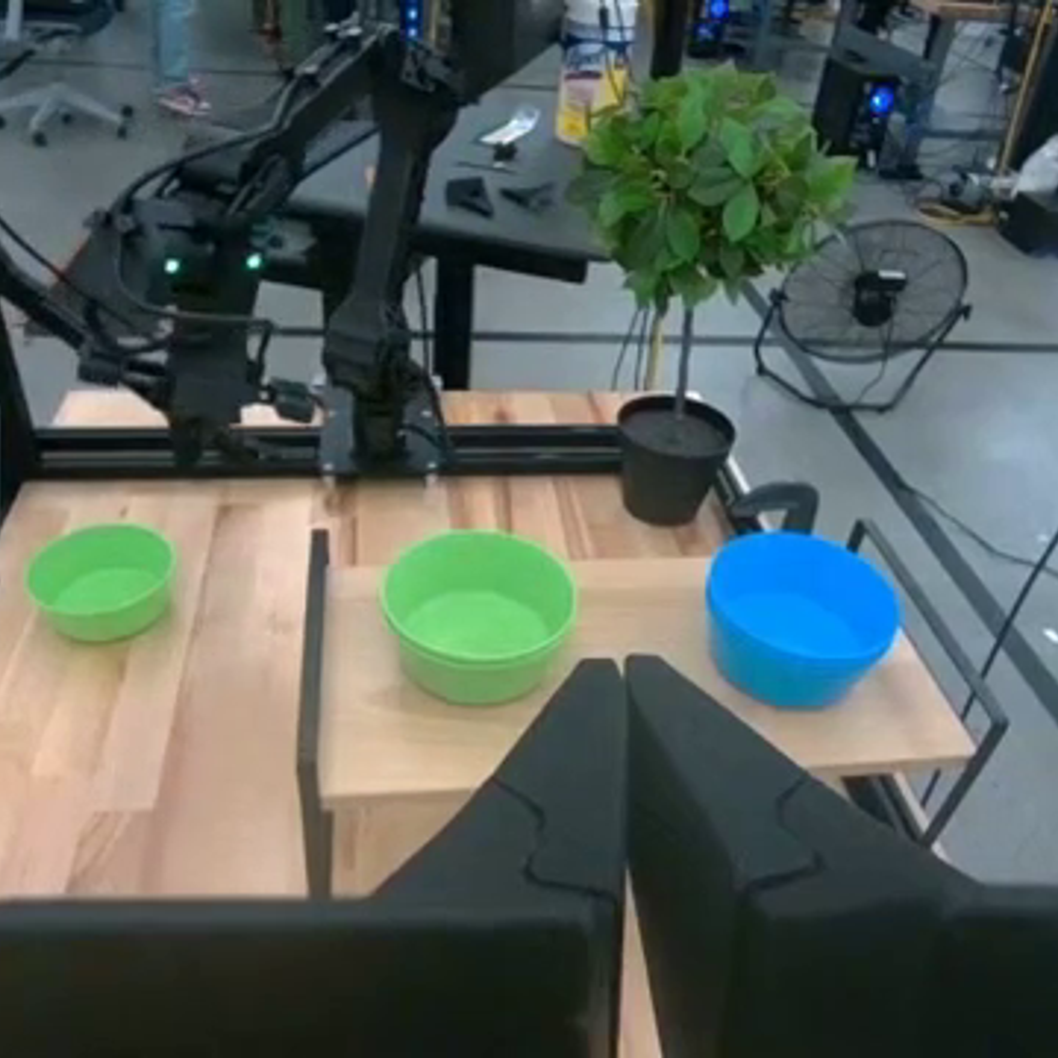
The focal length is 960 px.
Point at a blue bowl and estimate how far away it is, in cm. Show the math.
Pixel: (806, 606)
Endpoints: (712, 620), (900, 620)
Size in the image = 900 − 712 = 188 px
Physical size ≈ 11.4 cm
Depth = focal length × physical size / size in the image = 960 × 11.4 / 188 = 58.2 cm
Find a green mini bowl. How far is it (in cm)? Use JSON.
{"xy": [101, 574], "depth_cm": 82.9}
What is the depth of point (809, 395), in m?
2.942
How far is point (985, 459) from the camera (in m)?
2.725
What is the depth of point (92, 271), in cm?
68.5
